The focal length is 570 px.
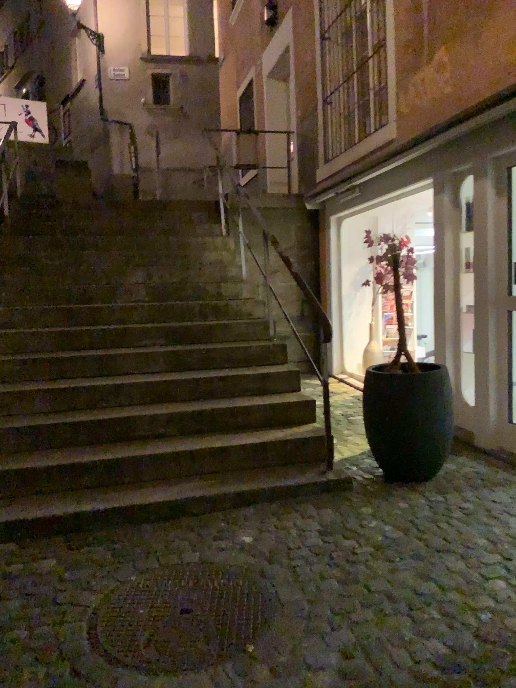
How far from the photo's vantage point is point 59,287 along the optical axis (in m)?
4.90

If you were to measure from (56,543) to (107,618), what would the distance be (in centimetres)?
72

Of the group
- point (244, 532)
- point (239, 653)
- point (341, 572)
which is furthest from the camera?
point (244, 532)

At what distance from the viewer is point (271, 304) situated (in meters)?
4.59

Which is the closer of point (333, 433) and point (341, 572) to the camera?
point (341, 572)

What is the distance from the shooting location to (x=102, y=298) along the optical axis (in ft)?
15.9

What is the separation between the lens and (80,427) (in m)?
3.55

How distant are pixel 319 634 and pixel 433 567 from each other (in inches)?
25.7

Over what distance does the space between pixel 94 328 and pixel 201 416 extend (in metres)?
1.28

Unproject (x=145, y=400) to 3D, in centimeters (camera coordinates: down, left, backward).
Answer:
(43, 75, -384)

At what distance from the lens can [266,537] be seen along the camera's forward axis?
2.79 m

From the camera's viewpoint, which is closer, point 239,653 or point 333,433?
point 239,653

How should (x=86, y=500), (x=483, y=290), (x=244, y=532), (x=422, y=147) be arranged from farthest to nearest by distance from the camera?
1. (x=422, y=147)
2. (x=483, y=290)
3. (x=86, y=500)
4. (x=244, y=532)

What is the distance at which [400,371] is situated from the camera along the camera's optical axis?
341 centimetres

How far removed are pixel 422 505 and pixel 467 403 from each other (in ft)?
4.88

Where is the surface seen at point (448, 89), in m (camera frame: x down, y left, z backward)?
(-1.77, -1.37, -4.07)

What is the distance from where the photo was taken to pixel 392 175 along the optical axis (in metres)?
4.76

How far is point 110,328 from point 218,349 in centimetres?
87

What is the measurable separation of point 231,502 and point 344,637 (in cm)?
126

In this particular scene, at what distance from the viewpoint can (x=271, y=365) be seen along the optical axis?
170 inches

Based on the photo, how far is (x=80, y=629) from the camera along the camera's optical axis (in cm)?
212

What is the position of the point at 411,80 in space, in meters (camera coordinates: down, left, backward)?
(-2.02, -1.22, -4.50)

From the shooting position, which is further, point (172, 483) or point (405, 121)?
point (405, 121)
